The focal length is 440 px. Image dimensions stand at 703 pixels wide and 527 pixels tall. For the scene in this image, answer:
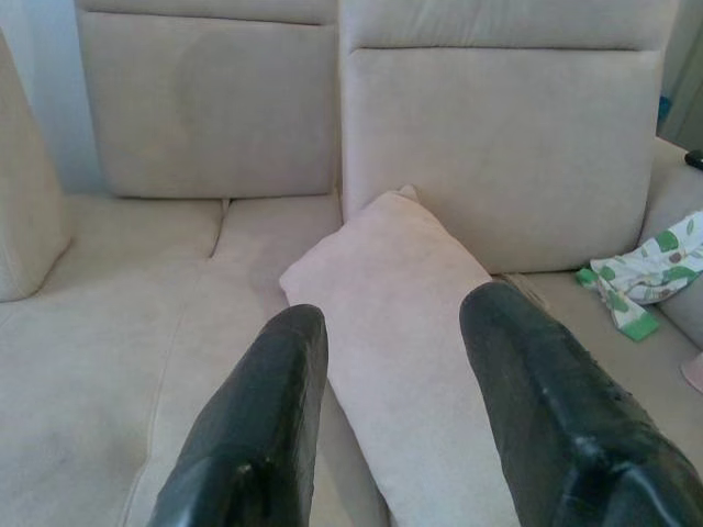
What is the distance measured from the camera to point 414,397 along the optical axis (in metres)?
0.47

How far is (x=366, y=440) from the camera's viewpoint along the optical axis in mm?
502

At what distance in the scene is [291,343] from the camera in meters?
0.07

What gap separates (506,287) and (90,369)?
657 mm

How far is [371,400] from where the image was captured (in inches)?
19.97

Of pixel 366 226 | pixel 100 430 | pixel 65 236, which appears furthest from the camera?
pixel 65 236

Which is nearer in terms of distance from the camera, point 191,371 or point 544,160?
point 191,371

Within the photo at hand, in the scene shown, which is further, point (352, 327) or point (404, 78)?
point (404, 78)

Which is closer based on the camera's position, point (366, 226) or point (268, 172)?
point (366, 226)

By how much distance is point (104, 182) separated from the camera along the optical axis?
1.00 metres

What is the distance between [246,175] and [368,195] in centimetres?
39.4

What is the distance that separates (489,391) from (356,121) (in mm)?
693

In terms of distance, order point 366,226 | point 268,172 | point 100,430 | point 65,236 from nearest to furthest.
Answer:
point 100,430
point 366,226
point 65,236
point 268,172

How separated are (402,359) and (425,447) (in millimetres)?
99

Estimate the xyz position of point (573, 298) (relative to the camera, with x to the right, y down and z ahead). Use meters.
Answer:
(0.404, 0.053, 0.797)

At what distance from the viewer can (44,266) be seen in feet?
2.50

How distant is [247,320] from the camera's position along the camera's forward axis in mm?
709

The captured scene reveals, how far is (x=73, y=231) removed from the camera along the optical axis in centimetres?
85.5

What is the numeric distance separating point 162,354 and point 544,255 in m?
0.68

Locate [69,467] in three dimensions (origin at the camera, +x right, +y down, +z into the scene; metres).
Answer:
(-0.318, 0.223, 0.492)

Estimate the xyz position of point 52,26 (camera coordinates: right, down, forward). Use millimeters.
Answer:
(-635, -515, 920)

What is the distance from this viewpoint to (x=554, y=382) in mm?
63

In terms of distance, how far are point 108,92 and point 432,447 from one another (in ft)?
3.10
